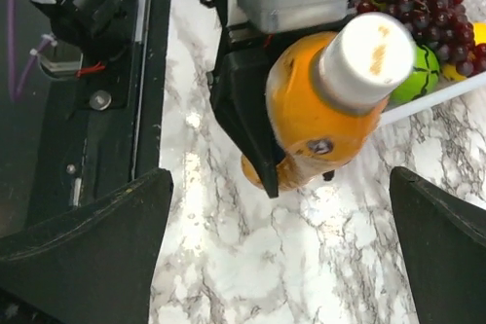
### In photo terms, if a rope tied to the orange bottle at pixel (x=329, y=85) is pulled rightwards, does the orange bottle at pixel (x=329, y=85) move toward the centre or away from the centre?
away from the centre

### Which should you avoid if you want the larger object, the white cap at pixel (x=368, y=58) or the orange bottle at pixel (x=329, y=85)?
the white cap

